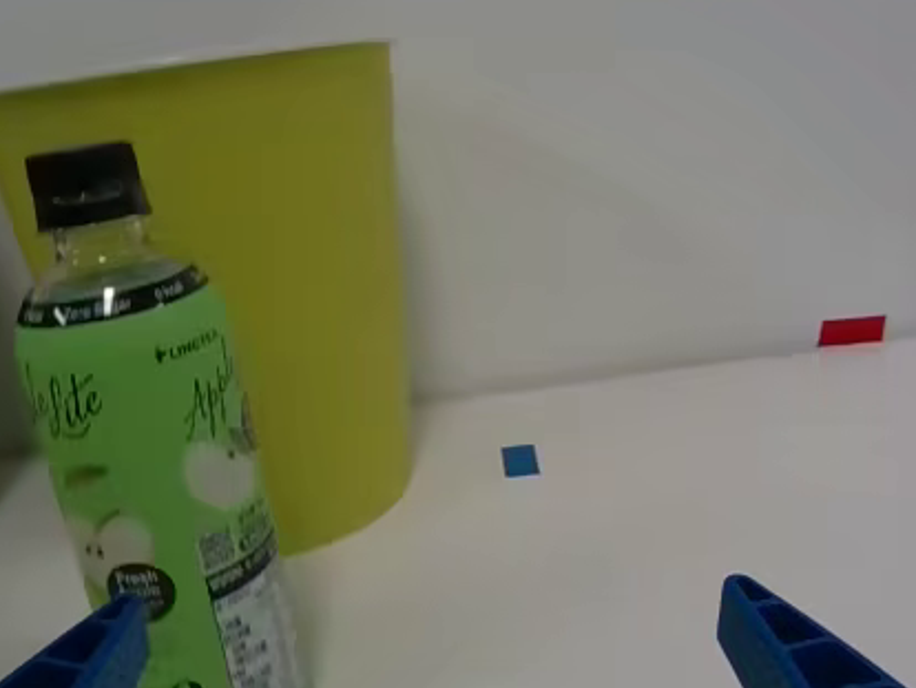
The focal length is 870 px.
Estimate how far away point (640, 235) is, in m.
0.567
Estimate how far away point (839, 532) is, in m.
0.384
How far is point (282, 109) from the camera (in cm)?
35.5
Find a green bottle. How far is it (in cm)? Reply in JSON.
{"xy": [138, 403], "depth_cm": 24.3}
